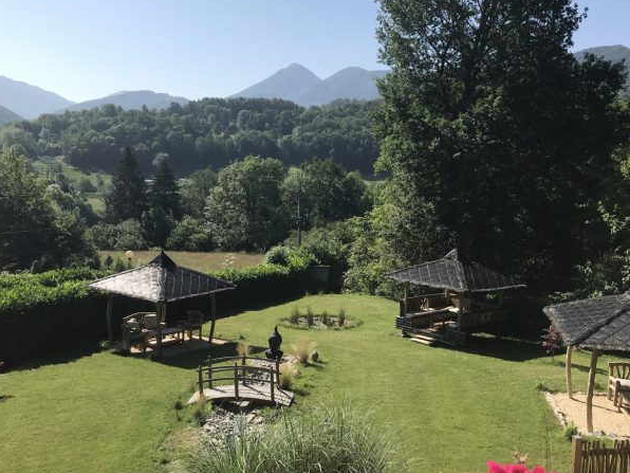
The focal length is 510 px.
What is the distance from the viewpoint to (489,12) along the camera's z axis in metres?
23.6

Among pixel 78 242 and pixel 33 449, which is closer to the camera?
pixel 33 449

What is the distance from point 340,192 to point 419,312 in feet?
177

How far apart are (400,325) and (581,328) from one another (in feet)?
30.4

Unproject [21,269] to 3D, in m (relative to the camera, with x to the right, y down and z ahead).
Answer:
(-23.37, 2.63, 40.88)

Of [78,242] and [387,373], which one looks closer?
[387,373]

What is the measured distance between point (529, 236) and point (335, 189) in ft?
169

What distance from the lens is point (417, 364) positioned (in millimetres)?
14825

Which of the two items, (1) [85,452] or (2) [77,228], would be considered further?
(2) [77,228]

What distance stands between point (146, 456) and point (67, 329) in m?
9.43

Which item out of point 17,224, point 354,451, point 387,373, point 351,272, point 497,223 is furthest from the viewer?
point 17,224

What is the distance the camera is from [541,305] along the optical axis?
2090cm

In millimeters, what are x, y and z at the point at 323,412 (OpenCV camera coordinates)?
(127, 2465, 7082)

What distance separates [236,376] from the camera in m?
11.2

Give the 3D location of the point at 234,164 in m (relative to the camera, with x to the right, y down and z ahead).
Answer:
(-10.86, -9.63, 68.80)

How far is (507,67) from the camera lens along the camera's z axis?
22.9 m

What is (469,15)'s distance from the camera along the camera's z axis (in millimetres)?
23789

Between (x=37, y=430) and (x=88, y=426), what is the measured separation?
3.03ft

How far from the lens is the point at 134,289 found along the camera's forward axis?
16.1 meters

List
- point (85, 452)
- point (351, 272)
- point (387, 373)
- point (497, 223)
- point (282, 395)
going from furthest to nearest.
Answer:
point (351, 272), point (497, 223), point (387, 373), point (282, 395), point (85, 452)

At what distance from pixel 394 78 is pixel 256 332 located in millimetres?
13993

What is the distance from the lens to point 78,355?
16.2 m

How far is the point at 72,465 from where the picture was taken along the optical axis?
8564 mm
